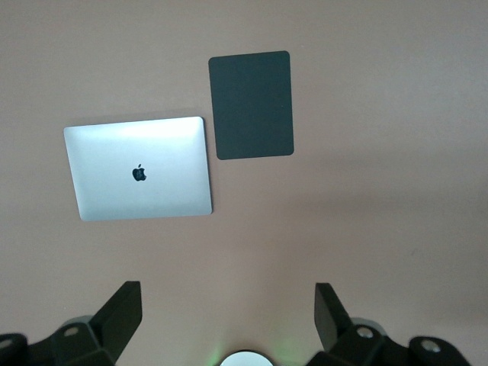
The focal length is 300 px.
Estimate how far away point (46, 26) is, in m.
0.594
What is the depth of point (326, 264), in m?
0.677
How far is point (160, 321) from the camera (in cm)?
72.5
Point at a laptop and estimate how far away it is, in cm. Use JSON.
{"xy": [142, 169], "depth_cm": 63.8}
